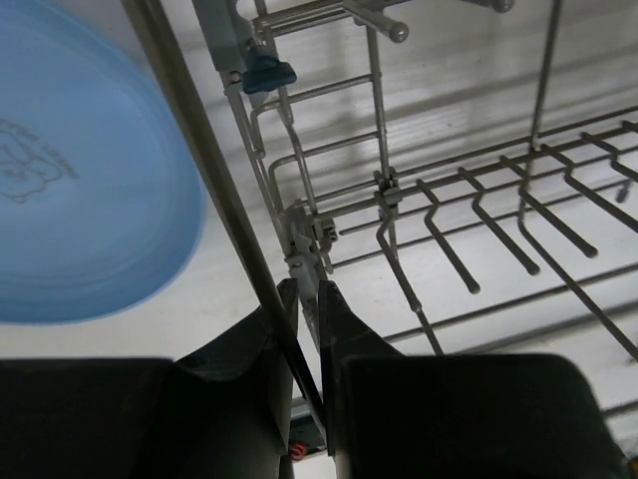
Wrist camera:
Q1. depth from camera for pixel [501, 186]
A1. Around 276 mm.

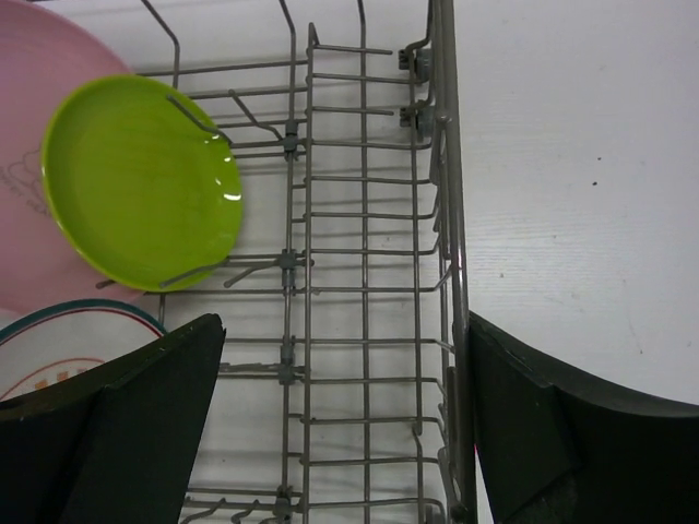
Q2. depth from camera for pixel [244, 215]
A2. Around 386 mm.

